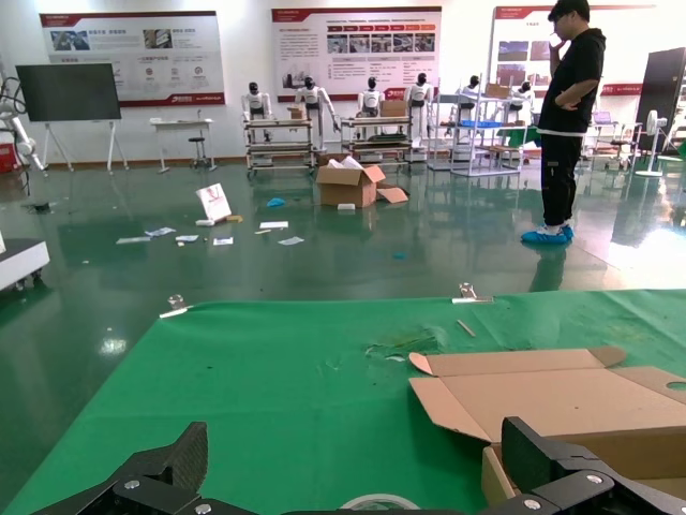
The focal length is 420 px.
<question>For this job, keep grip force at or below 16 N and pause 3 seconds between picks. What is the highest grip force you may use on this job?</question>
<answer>The highest grip force I may use is 16 N.</answer>
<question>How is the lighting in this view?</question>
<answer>Bright, with glare on the right.</answer>
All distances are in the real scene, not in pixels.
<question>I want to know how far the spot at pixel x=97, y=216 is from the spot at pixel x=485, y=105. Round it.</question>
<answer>4.5 m</answer>
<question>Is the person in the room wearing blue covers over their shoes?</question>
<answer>Yes, the person has blue covers on their shoes.</answer>
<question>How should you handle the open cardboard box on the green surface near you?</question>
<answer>Grip it gently by one edge or flap so the thin cardboard doesn't crush or tear.</answer>
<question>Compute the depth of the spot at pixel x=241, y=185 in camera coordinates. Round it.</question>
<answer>5.1 m</answer>
